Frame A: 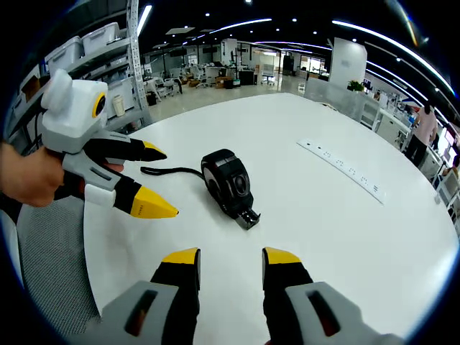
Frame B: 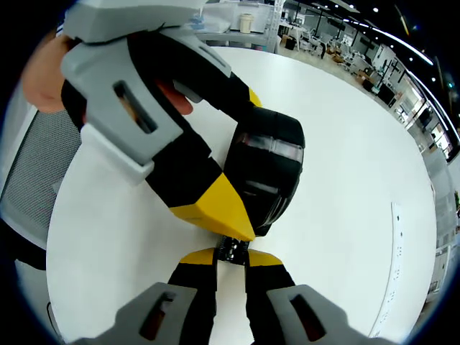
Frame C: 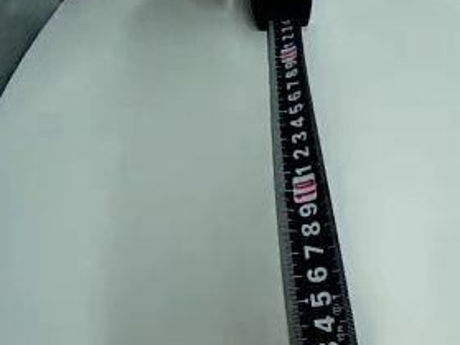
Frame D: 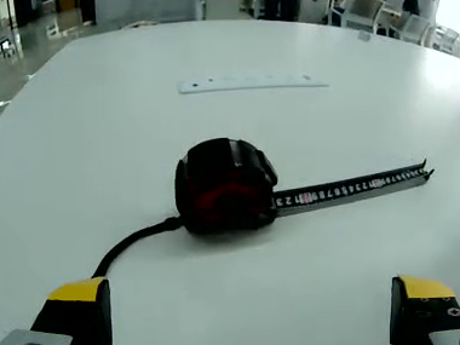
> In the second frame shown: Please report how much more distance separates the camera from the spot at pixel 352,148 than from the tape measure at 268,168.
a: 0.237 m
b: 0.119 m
b
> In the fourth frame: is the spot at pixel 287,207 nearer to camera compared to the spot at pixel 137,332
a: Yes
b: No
b
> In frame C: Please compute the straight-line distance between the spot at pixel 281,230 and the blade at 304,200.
0.017 m
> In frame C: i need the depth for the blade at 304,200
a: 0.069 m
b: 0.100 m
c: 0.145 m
c
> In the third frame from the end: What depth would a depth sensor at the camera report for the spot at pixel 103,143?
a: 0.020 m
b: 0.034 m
b
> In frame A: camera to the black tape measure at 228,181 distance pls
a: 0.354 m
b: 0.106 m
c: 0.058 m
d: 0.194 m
d
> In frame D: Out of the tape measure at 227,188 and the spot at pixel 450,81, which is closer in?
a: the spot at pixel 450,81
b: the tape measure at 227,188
b
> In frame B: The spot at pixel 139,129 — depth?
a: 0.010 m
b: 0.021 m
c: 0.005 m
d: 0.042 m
d
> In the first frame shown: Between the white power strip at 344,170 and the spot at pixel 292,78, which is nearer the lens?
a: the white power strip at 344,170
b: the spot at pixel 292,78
a
